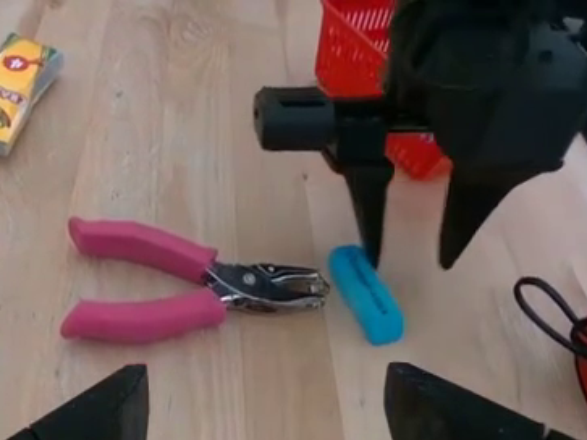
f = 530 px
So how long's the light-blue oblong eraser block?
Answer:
Roughly 6.2 cm.
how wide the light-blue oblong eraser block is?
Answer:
It's about 2.3 cm across.
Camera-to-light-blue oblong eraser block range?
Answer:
28.0 cm or so.
